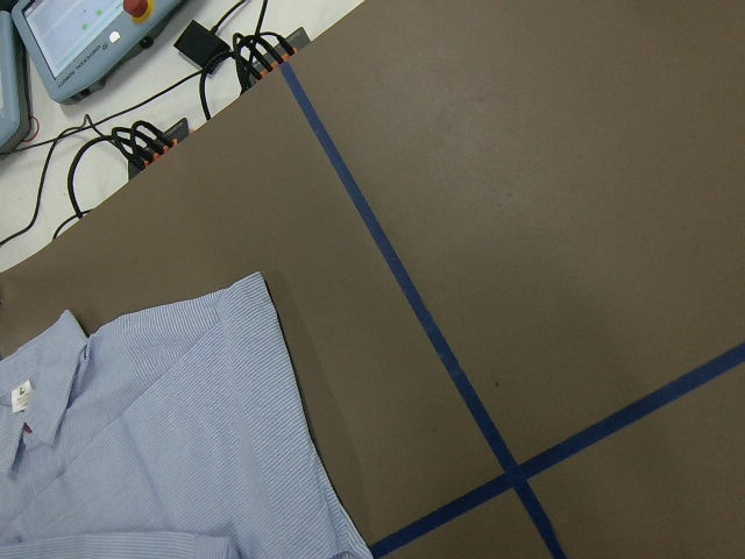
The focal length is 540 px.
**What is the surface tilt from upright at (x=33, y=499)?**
~84°.

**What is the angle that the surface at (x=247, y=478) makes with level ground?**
~22°.

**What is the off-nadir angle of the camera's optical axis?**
~23°.

